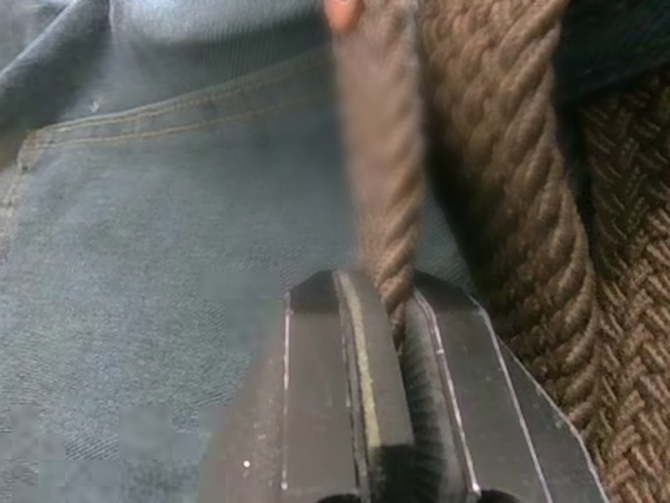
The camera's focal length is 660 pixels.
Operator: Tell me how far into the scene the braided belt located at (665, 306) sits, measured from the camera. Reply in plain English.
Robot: The braided belt located at (665, 306) sits about 9.6 centimeters away.
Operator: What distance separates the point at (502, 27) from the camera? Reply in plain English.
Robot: The camera is 8.6 centimeters from the point at (502, 27).
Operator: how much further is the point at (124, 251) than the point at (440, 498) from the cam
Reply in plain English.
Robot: Estimated 14.4 centimeters.
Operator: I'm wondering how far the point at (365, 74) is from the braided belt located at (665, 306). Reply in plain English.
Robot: That's roughly 5.5 centimeters.
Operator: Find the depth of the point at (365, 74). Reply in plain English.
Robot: Estimated at 9.0 centimeters.
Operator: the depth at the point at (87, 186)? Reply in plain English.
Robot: Maybe 22.9 centimeters.
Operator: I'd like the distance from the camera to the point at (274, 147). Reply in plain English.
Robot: 18.9 centimeters from the camera.
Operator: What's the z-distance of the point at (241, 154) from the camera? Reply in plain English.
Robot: The point at (241, 154) sits about 19.7 centimeters away.
